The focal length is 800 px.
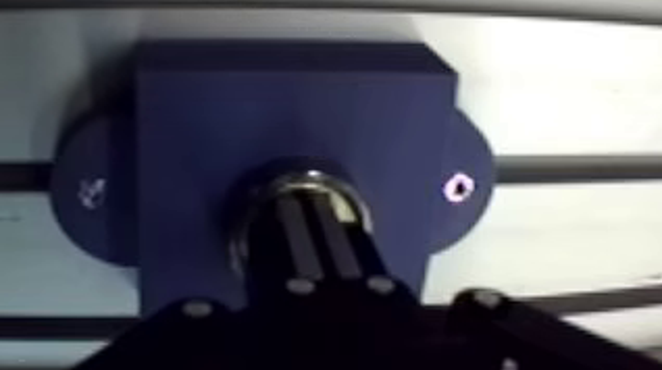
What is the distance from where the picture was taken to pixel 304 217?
0.550ft

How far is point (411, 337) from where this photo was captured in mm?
122

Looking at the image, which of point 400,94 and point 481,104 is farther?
point 481,104

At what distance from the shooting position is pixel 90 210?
0.195 meters

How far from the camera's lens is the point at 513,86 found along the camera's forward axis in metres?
0.218

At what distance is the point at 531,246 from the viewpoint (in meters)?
0.245

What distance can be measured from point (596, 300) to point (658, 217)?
3.7 cm

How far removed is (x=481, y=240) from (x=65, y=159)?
124mm

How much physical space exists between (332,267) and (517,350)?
0.040 m

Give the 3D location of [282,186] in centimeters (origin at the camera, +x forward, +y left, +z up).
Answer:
(18.1, 1.1, 0.0)

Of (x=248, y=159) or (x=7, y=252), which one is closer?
(x=248, y=159)

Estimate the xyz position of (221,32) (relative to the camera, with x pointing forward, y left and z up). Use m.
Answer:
(0.192, 0.026, 0.037)

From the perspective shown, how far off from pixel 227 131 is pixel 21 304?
87 millimetres

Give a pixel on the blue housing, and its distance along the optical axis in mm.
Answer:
(190, 121), 176 mm

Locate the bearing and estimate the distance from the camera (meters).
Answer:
(298,183), 0.182 meters

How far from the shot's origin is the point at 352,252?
15.8cm

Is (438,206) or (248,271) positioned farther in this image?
(438,206)

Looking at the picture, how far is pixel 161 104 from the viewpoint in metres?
0.173

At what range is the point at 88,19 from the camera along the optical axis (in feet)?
0.602
